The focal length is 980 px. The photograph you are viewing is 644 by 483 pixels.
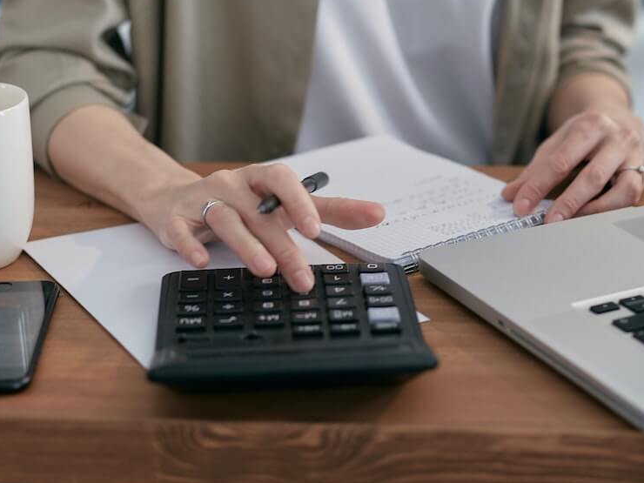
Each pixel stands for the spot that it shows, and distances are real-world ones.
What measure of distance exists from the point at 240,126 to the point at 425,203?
450mm

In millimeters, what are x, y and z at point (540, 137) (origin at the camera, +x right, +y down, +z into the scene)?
(278, -132, 1237)

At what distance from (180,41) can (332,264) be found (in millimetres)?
544

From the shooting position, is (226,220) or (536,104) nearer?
(226,220)

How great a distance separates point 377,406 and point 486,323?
0.41ft

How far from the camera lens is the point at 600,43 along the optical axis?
47.3 inches

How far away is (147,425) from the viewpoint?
1.69ft

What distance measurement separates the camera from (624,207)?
31.0 inches

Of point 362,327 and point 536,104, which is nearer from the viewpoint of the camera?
point 362,327

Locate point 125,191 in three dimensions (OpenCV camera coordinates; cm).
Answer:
(-16, -4, 78)

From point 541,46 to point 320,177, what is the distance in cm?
57

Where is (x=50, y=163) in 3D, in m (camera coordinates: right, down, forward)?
(-0.25, -0.07, 0.89)

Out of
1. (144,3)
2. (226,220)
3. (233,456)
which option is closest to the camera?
(233,456)

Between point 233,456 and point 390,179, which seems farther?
point 390,179

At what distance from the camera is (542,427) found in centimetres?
51

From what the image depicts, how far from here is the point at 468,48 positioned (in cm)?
119

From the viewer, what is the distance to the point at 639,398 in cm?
50

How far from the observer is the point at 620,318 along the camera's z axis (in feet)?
1.89

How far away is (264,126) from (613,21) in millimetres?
458

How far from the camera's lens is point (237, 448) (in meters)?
0.51

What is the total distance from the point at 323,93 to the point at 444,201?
0.41 metres

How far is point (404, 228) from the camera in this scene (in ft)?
2.47

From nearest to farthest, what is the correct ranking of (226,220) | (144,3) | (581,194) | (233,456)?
(233,456) < (226,220) < (581,194) < (144,3)
